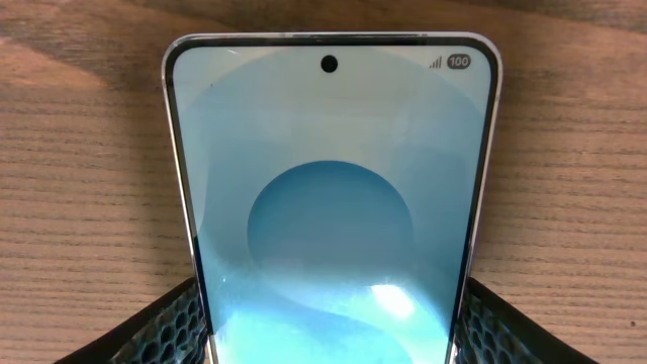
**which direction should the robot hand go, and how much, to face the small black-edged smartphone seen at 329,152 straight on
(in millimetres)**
2 mm right, 46 mm up

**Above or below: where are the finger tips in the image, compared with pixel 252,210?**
below

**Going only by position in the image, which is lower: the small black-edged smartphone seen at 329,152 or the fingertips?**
the fingertips

